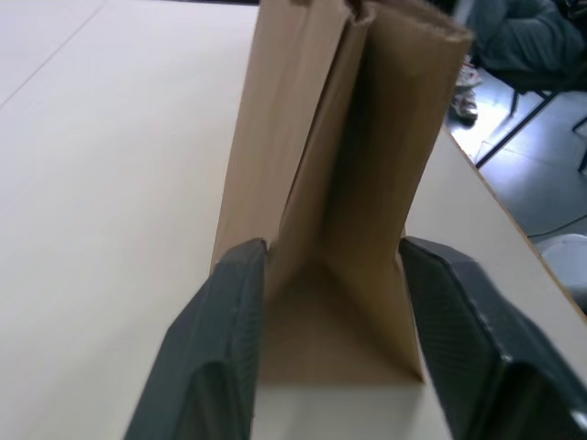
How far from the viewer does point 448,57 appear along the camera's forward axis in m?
0.07

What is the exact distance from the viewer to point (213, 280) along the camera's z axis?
0.07 m

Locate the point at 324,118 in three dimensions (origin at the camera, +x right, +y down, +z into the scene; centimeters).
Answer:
(0.7, -2.3, 8.3)

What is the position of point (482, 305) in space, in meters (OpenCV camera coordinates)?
(0.034, 0.015, 0.064)

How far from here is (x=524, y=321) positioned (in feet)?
0.21

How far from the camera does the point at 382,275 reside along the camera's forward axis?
107 millimetres

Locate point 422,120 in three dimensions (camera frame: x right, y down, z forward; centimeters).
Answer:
(3.0, -2.3, 8.4)

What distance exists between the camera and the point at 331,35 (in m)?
0.08

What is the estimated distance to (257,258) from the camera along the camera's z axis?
8.0 cm

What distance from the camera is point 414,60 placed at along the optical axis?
7.7cm

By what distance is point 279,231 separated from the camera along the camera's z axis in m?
0.10

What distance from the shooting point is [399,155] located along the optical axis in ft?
0.29

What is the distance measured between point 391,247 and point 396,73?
0.151ft
